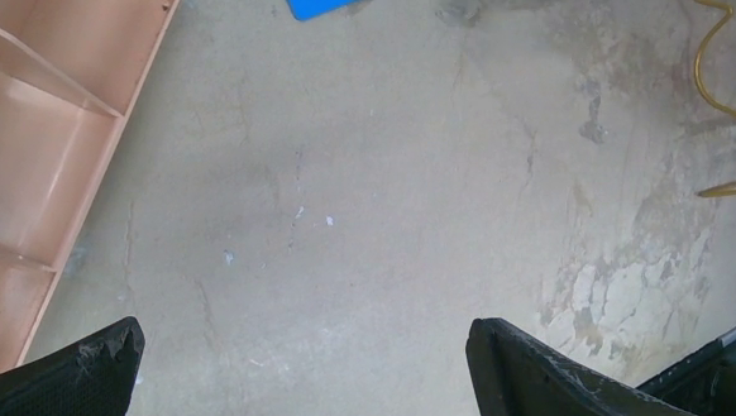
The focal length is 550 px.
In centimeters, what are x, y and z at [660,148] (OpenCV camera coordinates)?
(28.3, -5.7, 54.0)

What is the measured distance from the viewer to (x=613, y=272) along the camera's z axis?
1.649 feet

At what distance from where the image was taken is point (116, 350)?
0.13m

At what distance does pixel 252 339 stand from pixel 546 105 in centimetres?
30.6

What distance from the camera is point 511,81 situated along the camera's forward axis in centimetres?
44.4

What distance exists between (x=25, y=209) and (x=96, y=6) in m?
0.12

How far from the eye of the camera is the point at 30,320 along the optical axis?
23.9 cm

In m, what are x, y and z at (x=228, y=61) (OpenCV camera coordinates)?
(-0.085, -0.088, 0.329)

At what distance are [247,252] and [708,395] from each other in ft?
1.64

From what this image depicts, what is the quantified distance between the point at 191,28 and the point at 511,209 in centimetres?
27.1

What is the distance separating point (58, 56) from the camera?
0.28 meters

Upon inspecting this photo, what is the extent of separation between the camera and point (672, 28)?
55.2 cm

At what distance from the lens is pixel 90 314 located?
0.28 meters

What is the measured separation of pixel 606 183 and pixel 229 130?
13.58 inches

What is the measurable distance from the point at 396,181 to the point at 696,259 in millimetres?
371

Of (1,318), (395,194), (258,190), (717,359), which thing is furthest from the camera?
(717,359)

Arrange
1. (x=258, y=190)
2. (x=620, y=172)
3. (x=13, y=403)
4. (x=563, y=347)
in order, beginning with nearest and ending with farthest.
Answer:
(x=13, y=403)
(x=258, y=190)
(x=563, y=347)
(x=620, y=172)

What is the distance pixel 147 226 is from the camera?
302 mm

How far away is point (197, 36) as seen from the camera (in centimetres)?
32.0

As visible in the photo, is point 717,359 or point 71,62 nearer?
point 71,62

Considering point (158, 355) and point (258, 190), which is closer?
point (158, 355)

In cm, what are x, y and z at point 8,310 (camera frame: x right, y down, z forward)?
(-16.1, 4.6, 23.2)

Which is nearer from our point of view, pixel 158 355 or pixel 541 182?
pixel 158 355
